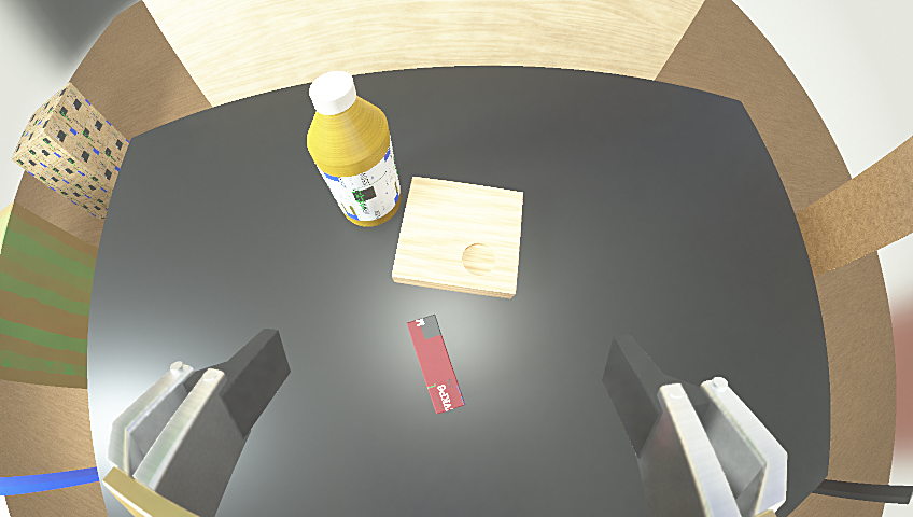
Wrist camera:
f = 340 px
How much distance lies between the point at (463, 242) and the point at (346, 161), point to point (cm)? 13.1
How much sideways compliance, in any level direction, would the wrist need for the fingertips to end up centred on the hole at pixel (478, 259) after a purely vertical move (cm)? 9.9
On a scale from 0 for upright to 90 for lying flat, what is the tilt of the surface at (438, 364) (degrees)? 90
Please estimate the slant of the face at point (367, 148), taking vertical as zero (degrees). 30
